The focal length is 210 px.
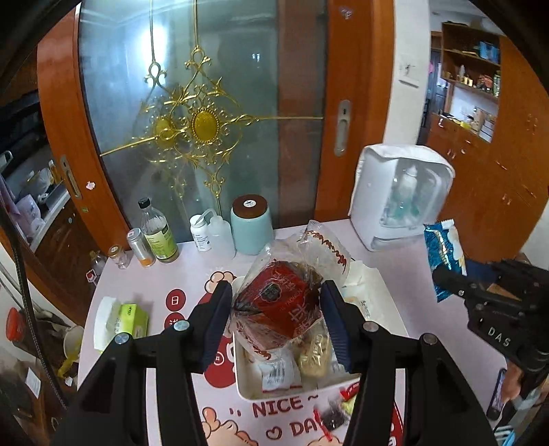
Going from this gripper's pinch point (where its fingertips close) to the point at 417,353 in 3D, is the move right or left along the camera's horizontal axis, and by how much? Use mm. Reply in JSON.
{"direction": "right", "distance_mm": 55}

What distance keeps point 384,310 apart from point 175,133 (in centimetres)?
62.2

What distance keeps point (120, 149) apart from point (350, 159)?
2.082ft

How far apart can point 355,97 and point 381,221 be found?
0.33 metres

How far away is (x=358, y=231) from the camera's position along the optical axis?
59.2cm

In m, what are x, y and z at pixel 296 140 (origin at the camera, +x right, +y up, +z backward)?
(0.063, 0.244, -0.518)

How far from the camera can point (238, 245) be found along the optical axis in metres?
0.56

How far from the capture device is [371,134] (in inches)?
19.47

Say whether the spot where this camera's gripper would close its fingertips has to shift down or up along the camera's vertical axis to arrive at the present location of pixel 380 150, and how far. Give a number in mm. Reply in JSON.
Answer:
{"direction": "up", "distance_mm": 221}

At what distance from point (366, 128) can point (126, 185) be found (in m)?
0.68

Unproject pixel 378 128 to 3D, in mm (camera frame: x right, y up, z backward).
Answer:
(294, 289, -484)

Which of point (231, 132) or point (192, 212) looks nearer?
point (231, 132)

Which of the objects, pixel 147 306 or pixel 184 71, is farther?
pixel 147 306

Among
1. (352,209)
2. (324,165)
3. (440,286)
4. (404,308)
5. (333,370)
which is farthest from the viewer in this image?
(352,209)

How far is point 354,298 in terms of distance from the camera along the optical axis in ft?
1.45

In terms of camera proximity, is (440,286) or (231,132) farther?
(231,132)

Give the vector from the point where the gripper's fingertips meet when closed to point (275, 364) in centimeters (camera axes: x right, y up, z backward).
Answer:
(0.4, -18.6, -17.4)

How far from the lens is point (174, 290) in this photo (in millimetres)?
485

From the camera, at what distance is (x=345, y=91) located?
420mm

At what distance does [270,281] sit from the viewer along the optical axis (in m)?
0.11

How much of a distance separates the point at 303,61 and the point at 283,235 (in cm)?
48.7

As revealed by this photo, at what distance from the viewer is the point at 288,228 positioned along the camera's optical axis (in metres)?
0.65

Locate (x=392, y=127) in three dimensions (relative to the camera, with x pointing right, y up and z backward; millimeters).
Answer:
(345, 304, -487)

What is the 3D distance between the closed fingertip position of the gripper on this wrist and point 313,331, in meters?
0.30

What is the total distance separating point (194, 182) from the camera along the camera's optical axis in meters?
0.53

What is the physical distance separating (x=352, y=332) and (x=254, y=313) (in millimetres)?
53

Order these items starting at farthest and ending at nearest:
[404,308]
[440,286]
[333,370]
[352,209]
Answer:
[352,209], [404,308], [333,370], [440,286]
